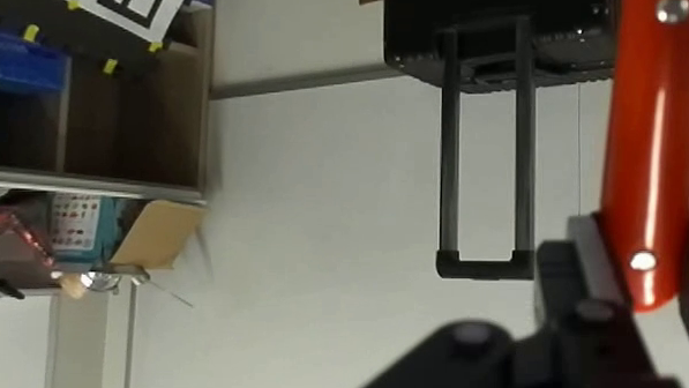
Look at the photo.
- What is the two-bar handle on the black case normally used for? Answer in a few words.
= Pulling the case along
- Is pixel (178, 303) located more distant from the camera compared to pixel (646, 229)?
= Yes.
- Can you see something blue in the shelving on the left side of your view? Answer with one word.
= Yes
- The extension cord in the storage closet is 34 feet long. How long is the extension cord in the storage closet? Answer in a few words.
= 34 feet
- What's the spatial distance between pixel (646, 229) and the spot @ (668, 29), in metres? Leave out the unit.
= 0.04
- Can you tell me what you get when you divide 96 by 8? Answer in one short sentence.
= Dividing 96 by 8 gives 12.
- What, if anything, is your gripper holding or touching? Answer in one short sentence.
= A shiny red rounded piece is up against the black gripper parts, but it may be part of the gripper itself.
- Tell me which of the spot @ (668, 29) and pixel (360, 88) sits nearer to the lens.
= spot @ (668, 29)
- Does pixel (680, 156) lie farther from the camera than pixel (135, 282)?
= No.
